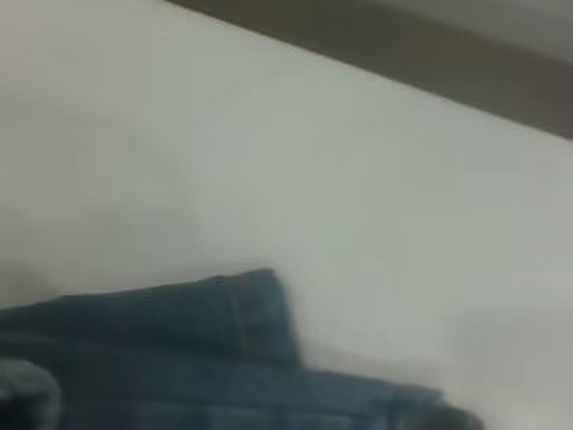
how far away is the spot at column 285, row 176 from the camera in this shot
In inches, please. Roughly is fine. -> 16 in from the camera.
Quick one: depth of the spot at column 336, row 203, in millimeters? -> Somewhere near 393 mm.
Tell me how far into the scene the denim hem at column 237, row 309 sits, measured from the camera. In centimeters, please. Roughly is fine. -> The denim hem at column 237, row 309 sits about 38 cm away.
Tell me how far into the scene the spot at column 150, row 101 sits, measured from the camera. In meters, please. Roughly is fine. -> Depth: 0.41 m.
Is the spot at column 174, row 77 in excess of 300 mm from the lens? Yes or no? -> yes
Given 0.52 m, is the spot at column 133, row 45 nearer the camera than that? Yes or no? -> yes
